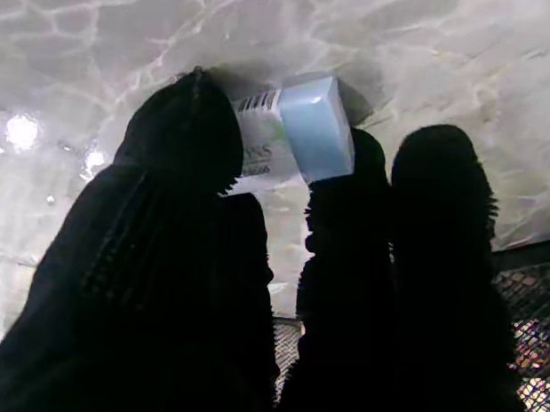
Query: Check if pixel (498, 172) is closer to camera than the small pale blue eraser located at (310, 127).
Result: nope
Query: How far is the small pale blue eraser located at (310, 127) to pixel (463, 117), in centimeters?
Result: Roughly 3.8 cm in a straight line.
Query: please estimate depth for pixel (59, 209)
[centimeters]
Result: It's roughly 17.6 cm from the lens.
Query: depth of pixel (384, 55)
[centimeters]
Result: Around 9.9 cm.
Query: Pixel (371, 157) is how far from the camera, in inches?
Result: Somewhere near 5.0 in.
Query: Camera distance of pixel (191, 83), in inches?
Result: It's 4.1 in away.
